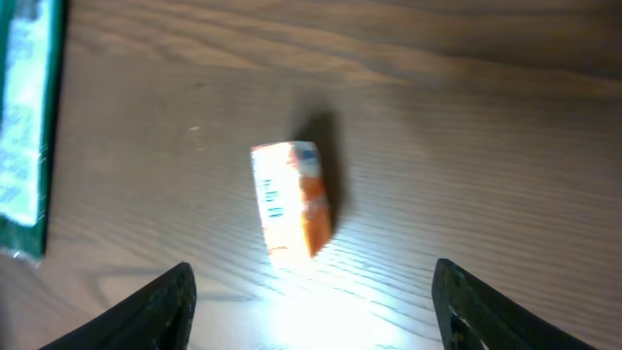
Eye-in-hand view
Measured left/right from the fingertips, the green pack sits 26 cm to the left.
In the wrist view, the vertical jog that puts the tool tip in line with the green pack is 8 cm up.
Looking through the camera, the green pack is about 29 cm away.
